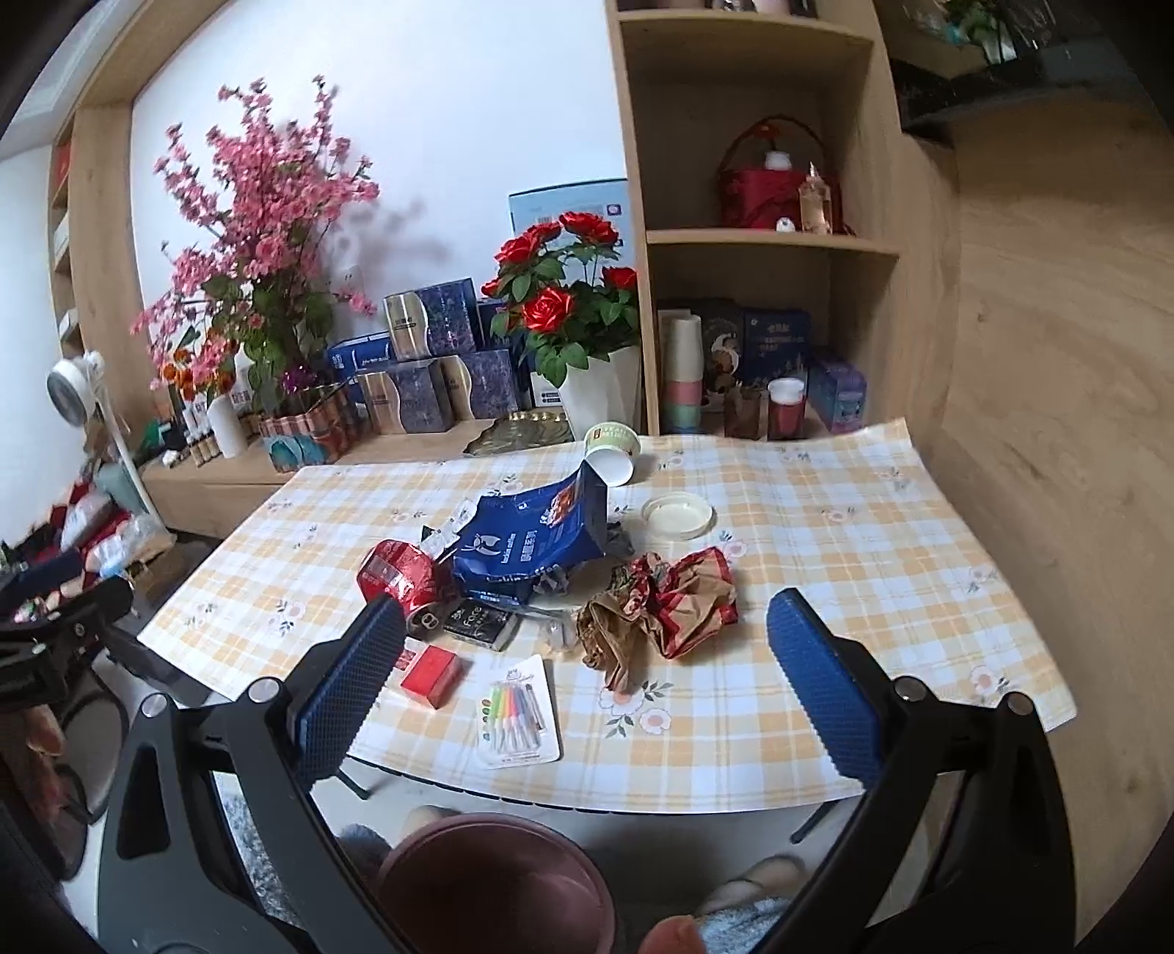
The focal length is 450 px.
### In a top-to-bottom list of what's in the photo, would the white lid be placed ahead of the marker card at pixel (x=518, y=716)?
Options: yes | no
yes

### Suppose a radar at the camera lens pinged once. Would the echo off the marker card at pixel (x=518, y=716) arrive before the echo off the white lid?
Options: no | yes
yes

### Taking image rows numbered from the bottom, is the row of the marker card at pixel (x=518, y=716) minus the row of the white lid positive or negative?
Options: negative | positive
negative

